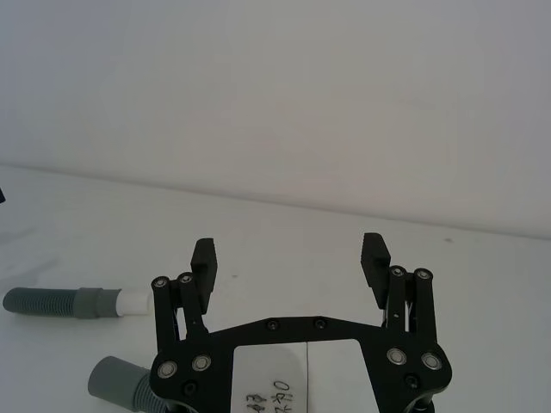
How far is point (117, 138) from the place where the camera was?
497 mm

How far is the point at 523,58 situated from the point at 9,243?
1.905 feet

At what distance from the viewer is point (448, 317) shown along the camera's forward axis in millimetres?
322

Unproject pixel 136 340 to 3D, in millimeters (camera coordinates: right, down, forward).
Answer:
(-120, 114, 285)

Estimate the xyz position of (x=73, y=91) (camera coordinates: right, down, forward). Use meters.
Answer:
(-0.284, -0.160, 0.467)

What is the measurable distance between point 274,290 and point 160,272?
120mm

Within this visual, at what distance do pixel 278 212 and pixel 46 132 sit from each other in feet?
1.254

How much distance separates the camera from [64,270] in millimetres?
352

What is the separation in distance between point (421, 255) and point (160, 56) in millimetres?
393

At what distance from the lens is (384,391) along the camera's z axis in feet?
0.319

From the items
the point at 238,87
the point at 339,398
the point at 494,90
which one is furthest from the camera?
the point at 238,87

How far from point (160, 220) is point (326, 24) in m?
0.301

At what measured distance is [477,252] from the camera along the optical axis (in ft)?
1.317

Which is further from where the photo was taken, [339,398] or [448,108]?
[448,108]

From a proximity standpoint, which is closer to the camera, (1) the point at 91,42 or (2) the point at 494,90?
(2) the point at 494,90

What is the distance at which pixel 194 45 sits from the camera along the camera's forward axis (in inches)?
15.43

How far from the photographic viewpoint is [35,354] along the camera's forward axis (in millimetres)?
270

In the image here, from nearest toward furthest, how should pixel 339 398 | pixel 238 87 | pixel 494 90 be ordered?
pixel 339 398, pixel 494 90, pixel 238 87

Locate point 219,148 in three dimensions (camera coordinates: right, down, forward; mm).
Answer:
(-79, -79, 463)

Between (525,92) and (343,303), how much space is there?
27.8 cm

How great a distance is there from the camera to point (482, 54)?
0.329m

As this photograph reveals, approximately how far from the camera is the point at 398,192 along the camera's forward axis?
42.8 cm
